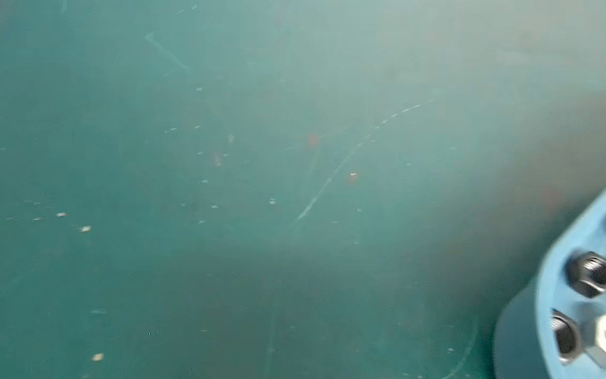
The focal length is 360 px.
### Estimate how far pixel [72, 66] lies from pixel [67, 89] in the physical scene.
0.020 m

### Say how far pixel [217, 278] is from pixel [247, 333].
0.031 m

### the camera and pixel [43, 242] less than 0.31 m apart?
yes

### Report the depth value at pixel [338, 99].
0.253 m

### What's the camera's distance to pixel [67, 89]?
0.252 m

